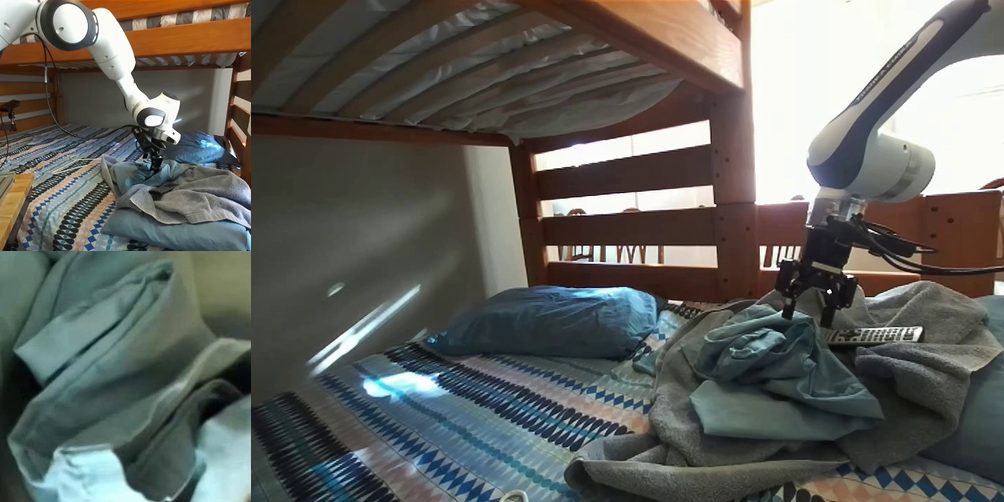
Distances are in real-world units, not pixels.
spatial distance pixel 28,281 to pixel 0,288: 13 millimetres
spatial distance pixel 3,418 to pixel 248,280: 142 millimetres
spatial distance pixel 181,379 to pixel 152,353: 16 millimetres
